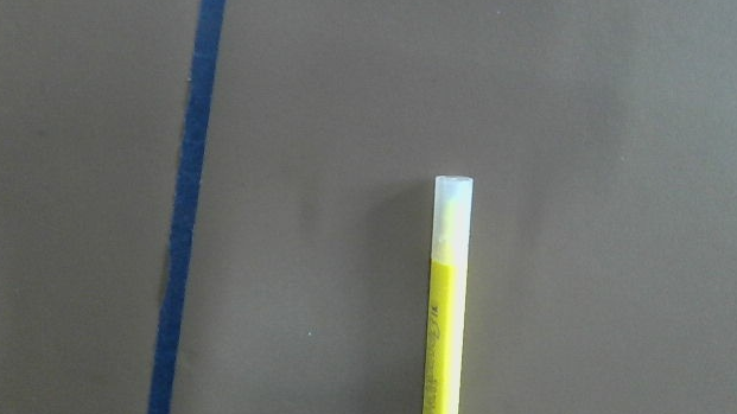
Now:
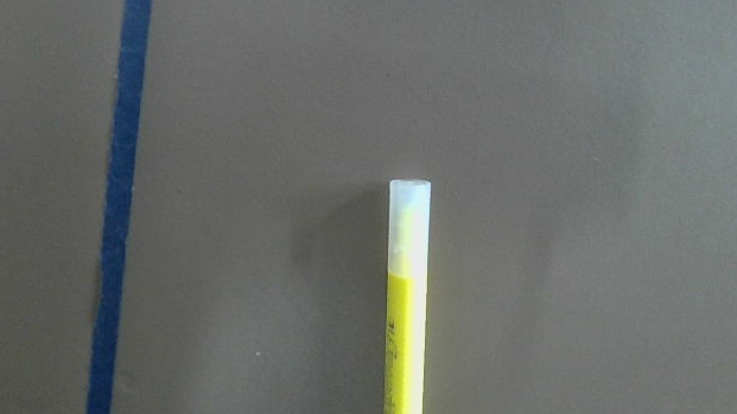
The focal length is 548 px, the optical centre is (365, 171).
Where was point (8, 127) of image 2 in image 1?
[88, 123]
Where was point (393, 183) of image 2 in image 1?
[438, 179]
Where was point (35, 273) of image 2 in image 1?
[107, 258]
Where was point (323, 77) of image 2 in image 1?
[376, 82]
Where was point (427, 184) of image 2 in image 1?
[470, 180]
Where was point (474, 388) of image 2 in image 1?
[504, 366]
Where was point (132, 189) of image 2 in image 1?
[200, 181]
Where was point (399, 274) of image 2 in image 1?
[442, 262]
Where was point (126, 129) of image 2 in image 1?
[196, 127]
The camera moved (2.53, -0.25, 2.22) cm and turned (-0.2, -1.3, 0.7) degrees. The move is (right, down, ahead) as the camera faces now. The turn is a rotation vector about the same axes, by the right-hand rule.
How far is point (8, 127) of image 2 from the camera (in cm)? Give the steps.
Match in image 1: (88, 123)
Lens distortion: small
With the camera's turn undone = (88, 123) rotated by (0.2, 1.3, -0.7) degrees = (103, 125)
Parallax in x = 103 - 8 = 95 px
Pixels from centre = 103 - 365 = -262 px
Depth = (focal length * move right - pixels from centre * move ahead) / parallax = (548 * 2.53 - (-262) * 2.22) / 95 = (1386.44 - (-581.64)) / 95 = 1968.08 / 95 = 20.7 cm
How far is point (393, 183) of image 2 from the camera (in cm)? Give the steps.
Match in image 1: (438, 179)
Lens distortion: small
With the camera's turn undone = (438, 179) rotated by (0.2, 1.3, -0.7) degrees = (451, 176)
Parallax in x = 451 - 393 = 58 px
Pixels from centre = 451 - 365 = 86 px
Depth = (focal length * move right - pixels from centre * move ahead) / parallax = (548 * 2.53 - 86 * 2.22) / 58 = (1386.44 - 190.92) / 58 = 1195.52 / 58 = 20.6 cm
